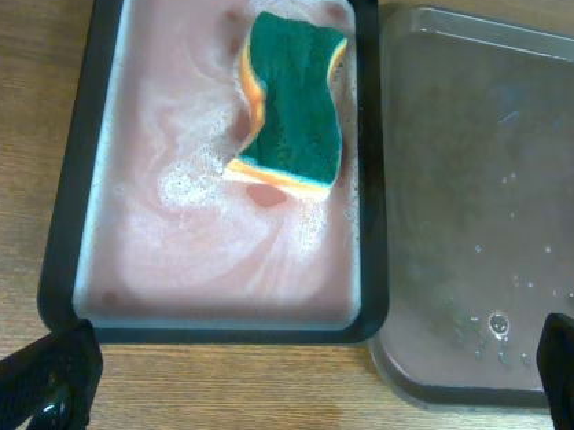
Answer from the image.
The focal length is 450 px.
In this image, is the black basin at pixel (x=67, y=232) less than 53 centimetres from the tips of the fingers? Yes or no? -> Yes.
Is the gripper's aim off the sponge at pixel (x=291, y=103) by no more than 5 centimetres? Yes or no? -> Yes.
What is the remaining forward travel for the fingers to reach the sponge at pixel (x=291, y=103)? -> 21.3 centimetres.
